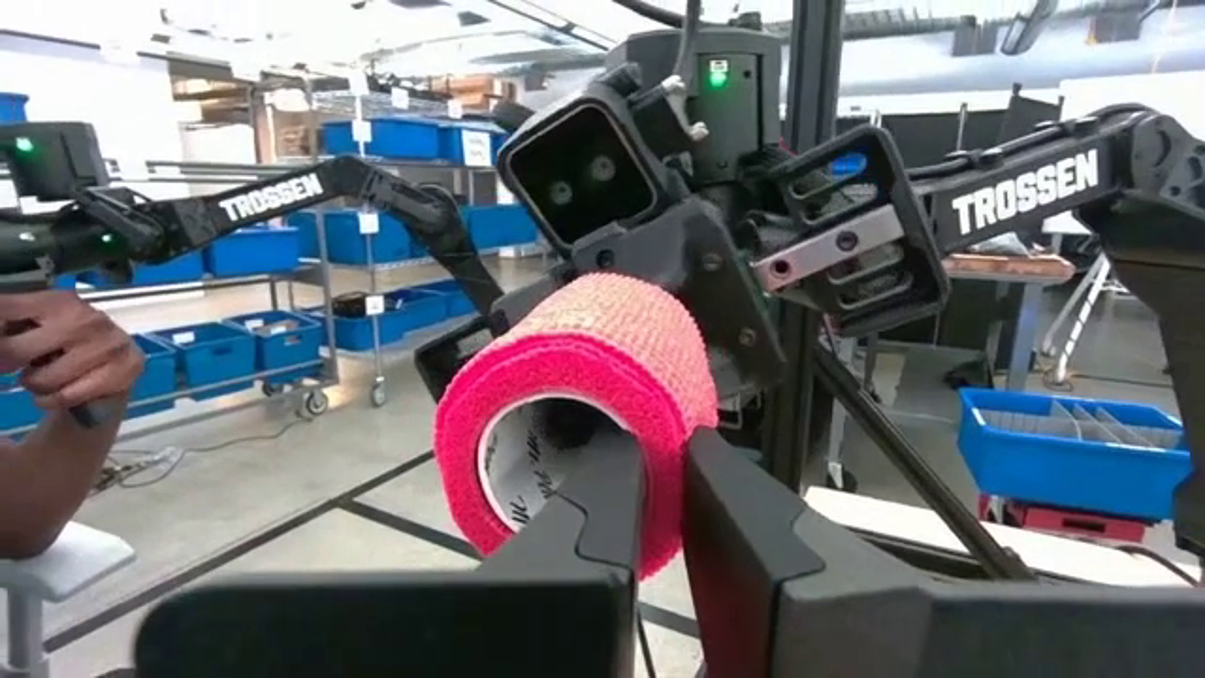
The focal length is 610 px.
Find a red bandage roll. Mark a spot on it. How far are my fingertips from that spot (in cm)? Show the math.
Where the fingertips would meet: pixel (664, 446), depth ≈ 10.9 cm
Red bandage roll: pixel (599, 360), depth ≈ 9.1 cm
Forward = object depth - fingertip depth = 9.1 - 10.9 = -1.8 cm
Right of the fingertips ≈ -1.1 cm
Down from the fingertips ≈ -1.6 cm
Total distance = sqrt(forward^2 + right^2 + down^2) = sqrt((-1.8)^2 + (-1.1)^2 + (-1.6)^2) = 2.6 cm
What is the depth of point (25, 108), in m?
2.254
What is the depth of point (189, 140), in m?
2.884
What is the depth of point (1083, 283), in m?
3.617
